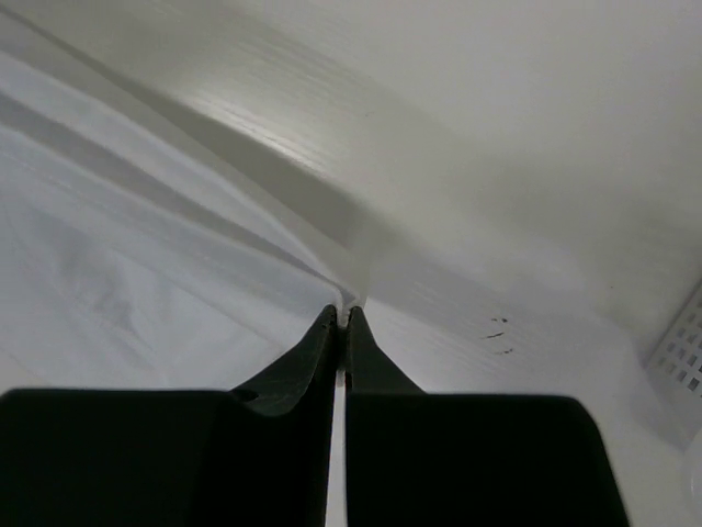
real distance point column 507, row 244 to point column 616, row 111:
0.10 m
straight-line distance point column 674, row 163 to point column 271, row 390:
0.29 m
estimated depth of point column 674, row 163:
0.26 m
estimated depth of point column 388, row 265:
0.28 m
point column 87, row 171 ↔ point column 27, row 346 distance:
0.14 m
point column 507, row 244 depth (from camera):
0.27 m
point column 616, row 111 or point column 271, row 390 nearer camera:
point column 271, row 390
